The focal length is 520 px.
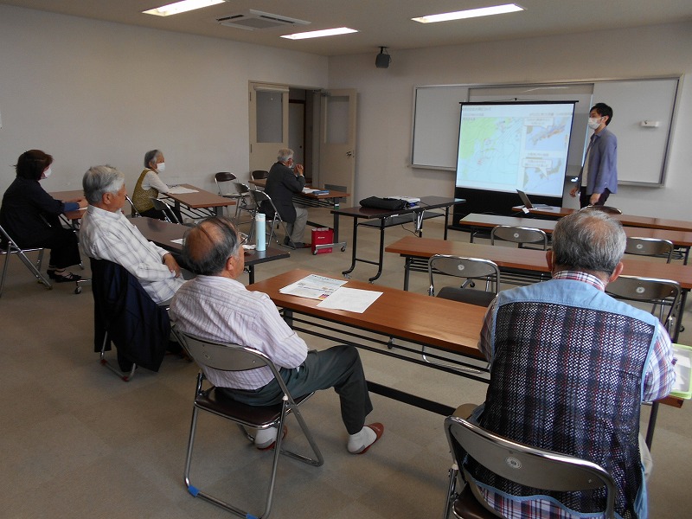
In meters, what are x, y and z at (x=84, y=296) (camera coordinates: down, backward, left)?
(0.31, -4.32, 2.19)

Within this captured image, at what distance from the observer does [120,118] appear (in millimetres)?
6863

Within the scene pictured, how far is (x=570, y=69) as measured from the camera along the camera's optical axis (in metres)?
6.68

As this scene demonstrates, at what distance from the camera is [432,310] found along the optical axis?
82.8 inches

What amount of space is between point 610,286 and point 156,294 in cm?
243

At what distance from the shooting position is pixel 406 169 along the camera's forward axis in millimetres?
8578

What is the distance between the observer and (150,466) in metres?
2.17

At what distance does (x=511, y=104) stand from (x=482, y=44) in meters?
1.04

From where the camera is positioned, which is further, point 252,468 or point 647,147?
point 647,147

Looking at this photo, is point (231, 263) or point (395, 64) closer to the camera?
point (231, 263)

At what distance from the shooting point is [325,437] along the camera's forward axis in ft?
7.88

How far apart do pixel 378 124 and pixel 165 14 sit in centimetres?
386

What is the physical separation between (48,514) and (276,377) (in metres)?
1.02

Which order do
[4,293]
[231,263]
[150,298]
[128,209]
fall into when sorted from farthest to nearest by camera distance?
[128,209] > [4,293] > [150,298] > [231,263]

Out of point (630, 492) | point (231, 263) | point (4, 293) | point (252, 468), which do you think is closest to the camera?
point (630, 492)

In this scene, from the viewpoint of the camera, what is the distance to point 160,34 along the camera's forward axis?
7051 millimetres

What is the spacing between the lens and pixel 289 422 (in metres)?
2.54

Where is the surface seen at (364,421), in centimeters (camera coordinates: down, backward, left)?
(73, -233, -8)

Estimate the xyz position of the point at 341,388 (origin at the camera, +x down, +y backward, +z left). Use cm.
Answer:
(52, -209, 2)

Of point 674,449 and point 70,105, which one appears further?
point 70,105

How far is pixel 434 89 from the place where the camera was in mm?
7945

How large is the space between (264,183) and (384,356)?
169 inches

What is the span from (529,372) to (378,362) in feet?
6.64
